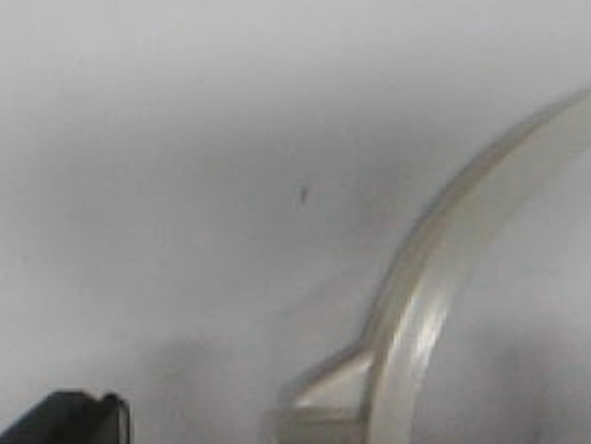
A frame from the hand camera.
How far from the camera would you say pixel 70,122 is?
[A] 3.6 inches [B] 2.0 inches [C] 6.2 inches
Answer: [C]
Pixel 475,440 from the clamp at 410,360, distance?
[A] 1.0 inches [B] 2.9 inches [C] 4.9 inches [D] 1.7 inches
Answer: [A]
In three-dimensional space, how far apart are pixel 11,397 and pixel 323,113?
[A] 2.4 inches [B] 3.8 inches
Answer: [A]
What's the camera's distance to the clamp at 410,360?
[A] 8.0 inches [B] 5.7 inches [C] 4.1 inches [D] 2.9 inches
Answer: [B]
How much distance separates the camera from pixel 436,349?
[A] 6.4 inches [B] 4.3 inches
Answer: [A]
